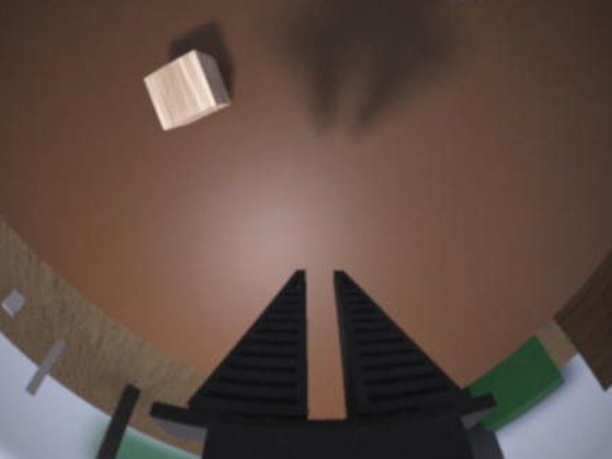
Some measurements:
spatial distance the block at x=187, y=89 to point x=104, y=271 (inches)	9.6
spatial distance point x=351, y=238 to point x=121, y=233 (inches)	9.1
spatial distance point x=417, y=255 to point x=525, y=206 (inches)	5.5
spatial distance point x=159, y=254 to point x=356, y=97 (inches)	9.2
the block at x=187, y=89 range from camera (inches)	5.7
point x=525, y=206 depth estimate (inches)	9.0
